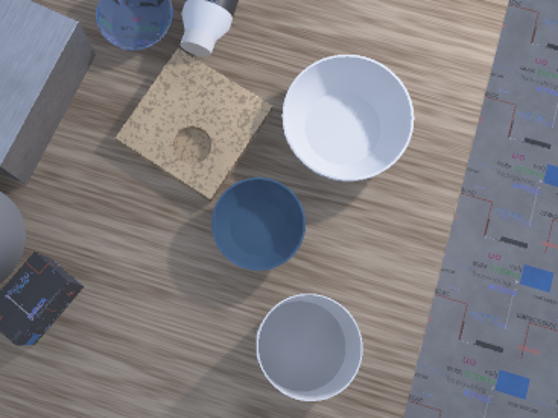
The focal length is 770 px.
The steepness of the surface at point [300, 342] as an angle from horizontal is 0 deg.
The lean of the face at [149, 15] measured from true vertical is 90 deg.
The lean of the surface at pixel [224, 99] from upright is 90 deg.
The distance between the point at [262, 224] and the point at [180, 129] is 11.4 cm.
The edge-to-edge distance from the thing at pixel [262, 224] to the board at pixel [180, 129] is 1.2 cm.
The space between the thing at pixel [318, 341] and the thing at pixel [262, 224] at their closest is 3.0 cm.
